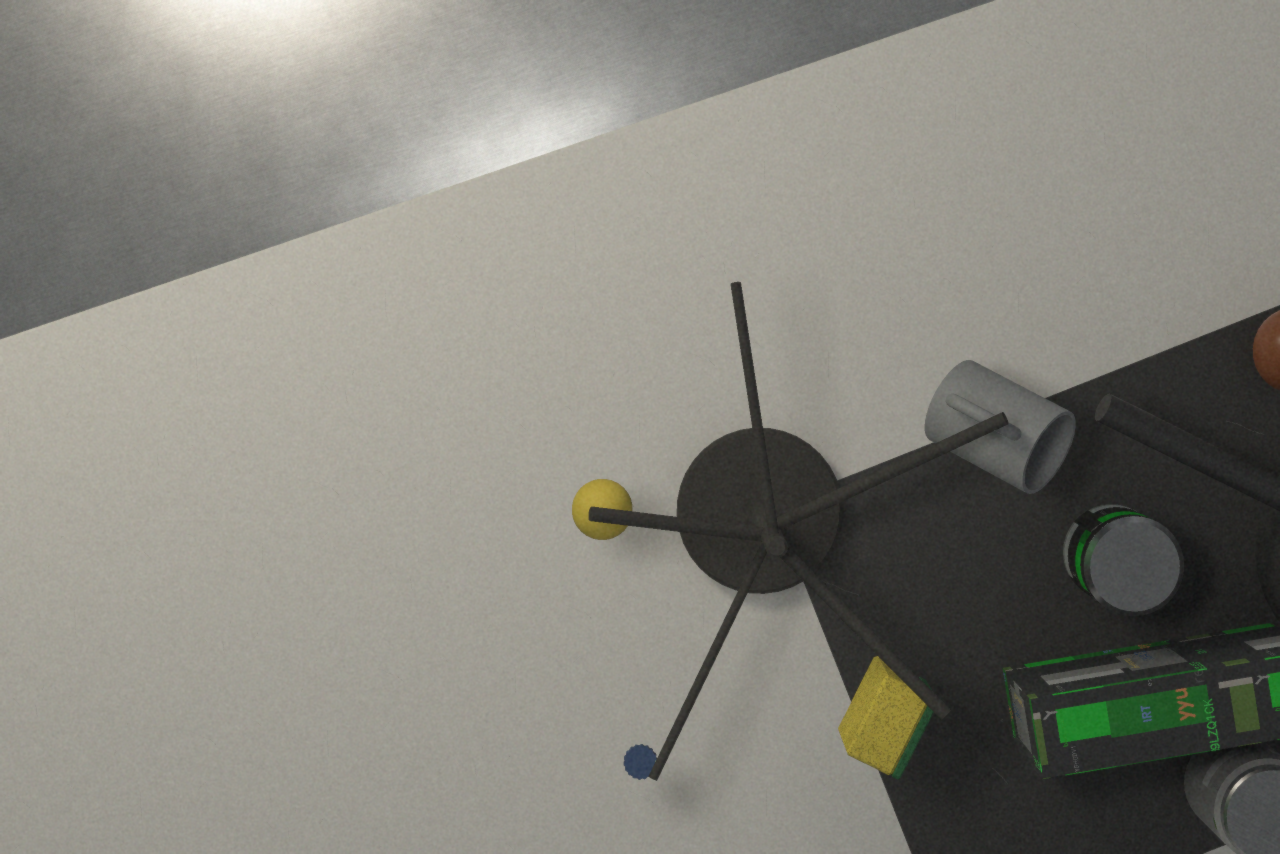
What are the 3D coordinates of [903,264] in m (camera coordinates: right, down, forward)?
(0.203, -0.125, 2.140)

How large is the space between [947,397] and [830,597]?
188mm

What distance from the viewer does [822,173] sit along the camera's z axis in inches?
84.09

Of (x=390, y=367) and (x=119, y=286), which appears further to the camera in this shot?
(x=119, y=286)

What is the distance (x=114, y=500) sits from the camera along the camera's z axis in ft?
7.059

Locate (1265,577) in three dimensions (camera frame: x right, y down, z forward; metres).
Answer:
(0.478, 0.115, 2.123)

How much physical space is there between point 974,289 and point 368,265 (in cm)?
46.8

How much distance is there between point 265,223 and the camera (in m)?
3.049

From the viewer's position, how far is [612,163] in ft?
7.007

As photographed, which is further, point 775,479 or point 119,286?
point 119,286

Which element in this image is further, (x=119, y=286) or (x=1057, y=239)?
(x=119, y=286)

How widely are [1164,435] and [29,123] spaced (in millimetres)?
1510

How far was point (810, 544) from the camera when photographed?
2139 millimetres

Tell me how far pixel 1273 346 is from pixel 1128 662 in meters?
0.261

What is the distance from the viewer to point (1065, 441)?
2.026 metres

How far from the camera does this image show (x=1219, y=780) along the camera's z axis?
80.85 inches

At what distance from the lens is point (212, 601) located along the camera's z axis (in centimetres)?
215.6
